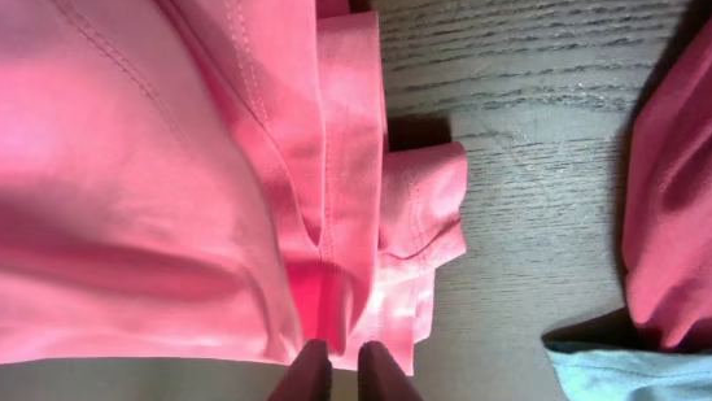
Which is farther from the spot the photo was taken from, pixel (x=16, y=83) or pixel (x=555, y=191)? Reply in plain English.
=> It's pixel (x=555, y=191).
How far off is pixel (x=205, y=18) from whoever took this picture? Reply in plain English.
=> Approximately 3.9 inches.
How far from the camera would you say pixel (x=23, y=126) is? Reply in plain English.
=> Its depth is about 4.6 inches.
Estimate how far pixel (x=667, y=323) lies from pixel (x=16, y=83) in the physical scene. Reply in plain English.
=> Estimated: 9.4 inches.
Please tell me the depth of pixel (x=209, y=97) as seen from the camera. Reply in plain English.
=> I'd estimate 4.3 inches.
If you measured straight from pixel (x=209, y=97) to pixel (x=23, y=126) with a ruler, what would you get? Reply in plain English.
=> Roughly 2.2 inches.
